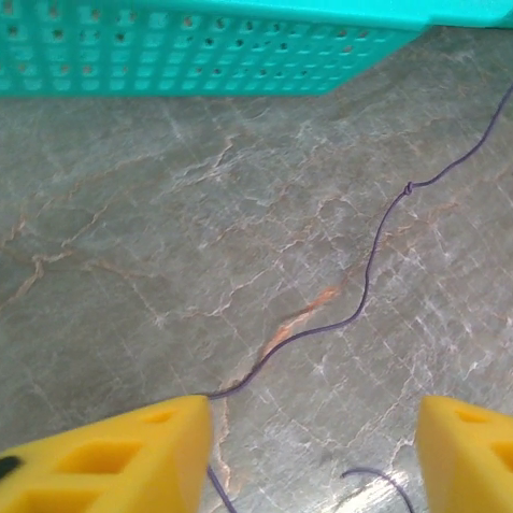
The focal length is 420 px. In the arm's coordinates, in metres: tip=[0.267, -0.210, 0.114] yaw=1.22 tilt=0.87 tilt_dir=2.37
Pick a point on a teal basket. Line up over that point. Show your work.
Teal basket: pixel (31, 47)
Spot straight below the gripper: (212, 408)
Gap right in the image ~ -0.080 m
Gap up in the image ~ 0.117 m
Image right, in the arm's axes = (cos(yaw), sin(yaw)) = (cos(1.22), sin(1.22)) = (0.344, 0.939)
Image up, in the arm's axes = (-sin(yaw), cos(yaw)) = (-0.939, 0.344)
Move = gap right * image right + gap up * image up = -0.080 * (0.344, 0.939) + 0.117 * (-0.939, 0.344) = (-0.137, -0.035) m
Goal = tip + move = (0.267, -0.210) + (-0.137, -0.035) = (0.130, -0.245) m
Distance to move = sqrt((-0.137)**2 + (-0.035)**2) = 0.141 m
Lined up to begin with (within 0.02 m)? 0.141 >= 0.02, so no
